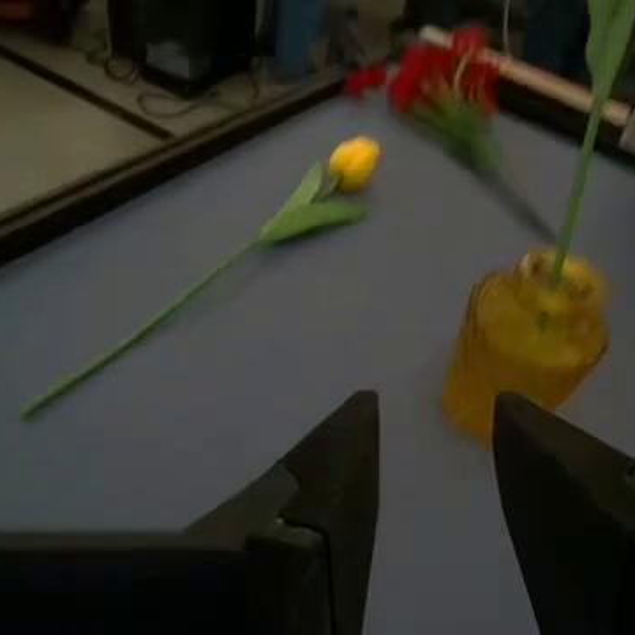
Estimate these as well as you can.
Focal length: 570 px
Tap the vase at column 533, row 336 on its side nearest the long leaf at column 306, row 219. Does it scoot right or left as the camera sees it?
Right
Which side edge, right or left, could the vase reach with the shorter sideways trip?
Right
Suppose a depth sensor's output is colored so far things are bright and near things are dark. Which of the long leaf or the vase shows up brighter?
The long leaf
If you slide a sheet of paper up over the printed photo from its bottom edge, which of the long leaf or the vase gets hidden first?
The vase
